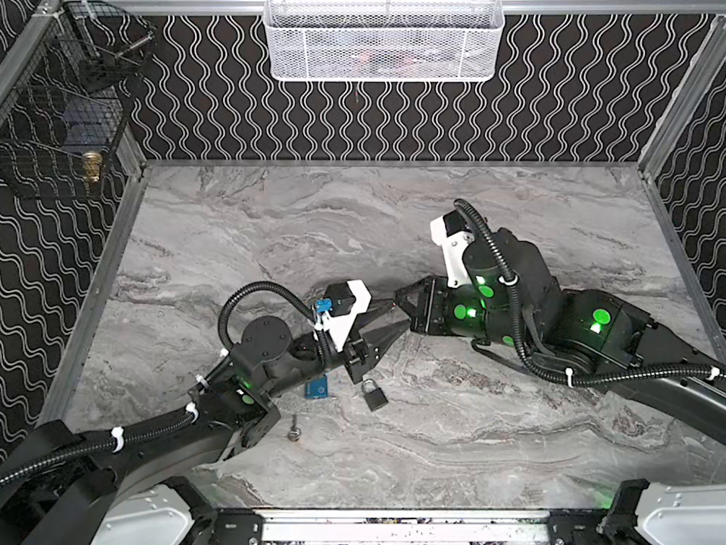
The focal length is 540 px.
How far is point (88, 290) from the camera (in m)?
1.07
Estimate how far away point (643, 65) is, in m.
1.06
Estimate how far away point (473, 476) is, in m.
0.82
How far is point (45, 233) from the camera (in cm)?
91.9
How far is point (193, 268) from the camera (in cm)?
104.9
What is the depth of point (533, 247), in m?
0.49
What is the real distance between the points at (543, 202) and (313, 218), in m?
0.50
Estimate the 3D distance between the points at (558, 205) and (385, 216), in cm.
37.4
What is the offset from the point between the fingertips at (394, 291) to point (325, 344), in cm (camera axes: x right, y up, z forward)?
-8.7, -6.5, -1.0
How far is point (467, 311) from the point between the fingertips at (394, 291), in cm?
13.5
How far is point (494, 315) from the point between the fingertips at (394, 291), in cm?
18.8
